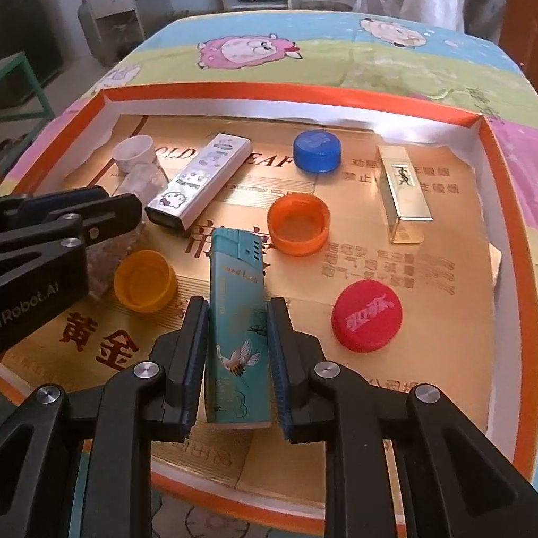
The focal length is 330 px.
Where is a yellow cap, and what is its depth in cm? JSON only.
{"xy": [144, 281], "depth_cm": 15.1}
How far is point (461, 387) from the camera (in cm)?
10.4
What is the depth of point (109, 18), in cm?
155.4
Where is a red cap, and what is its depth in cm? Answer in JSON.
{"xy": [368, 309], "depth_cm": 12.0}
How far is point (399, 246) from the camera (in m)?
0.148
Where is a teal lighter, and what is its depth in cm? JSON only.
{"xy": [238, 355], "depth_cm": 11.1}
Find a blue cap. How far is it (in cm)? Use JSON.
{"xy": [315, 146], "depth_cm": 18.6}
